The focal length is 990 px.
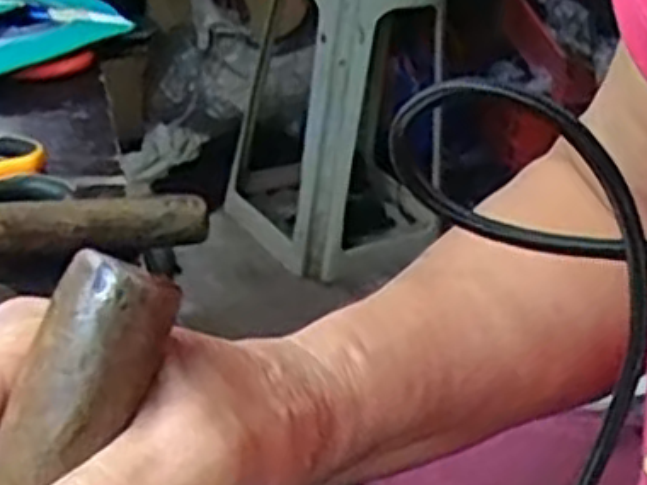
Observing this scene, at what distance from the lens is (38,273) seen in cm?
41.4

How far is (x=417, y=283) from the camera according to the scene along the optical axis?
316 millimetres

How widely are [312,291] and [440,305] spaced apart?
1.652 m

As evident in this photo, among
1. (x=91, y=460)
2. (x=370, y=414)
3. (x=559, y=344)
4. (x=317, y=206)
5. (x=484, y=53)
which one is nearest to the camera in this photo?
(x=91, y=460)

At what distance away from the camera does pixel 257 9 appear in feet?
6.542

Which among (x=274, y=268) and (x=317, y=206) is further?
(x=274, y=268)

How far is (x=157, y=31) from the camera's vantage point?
196.8cm

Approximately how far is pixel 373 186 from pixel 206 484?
181.9 centimetres

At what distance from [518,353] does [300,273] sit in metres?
1.513

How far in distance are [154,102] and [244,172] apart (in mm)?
242

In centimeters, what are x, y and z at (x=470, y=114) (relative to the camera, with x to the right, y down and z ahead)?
(31.0, -26.8, 207.2)

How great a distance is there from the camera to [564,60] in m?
1.904

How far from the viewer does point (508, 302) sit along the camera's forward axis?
1.047 ft

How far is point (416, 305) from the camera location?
303 mm

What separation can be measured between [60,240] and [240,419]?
217mm

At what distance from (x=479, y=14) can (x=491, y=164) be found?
33.3 cm

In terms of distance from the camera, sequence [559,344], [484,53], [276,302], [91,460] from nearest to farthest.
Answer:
1. [91,460]
2. [559,344]
3. [276,302]
4. [484,53]

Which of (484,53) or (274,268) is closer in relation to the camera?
(274,268)

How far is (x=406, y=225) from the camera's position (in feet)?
6.476

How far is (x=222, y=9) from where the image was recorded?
1.978 m

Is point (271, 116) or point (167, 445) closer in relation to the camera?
point (167, 445)

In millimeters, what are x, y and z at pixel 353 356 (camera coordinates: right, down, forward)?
(8, 31, 273)

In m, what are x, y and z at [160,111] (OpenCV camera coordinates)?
(-0.330, -0.267, 2.043)
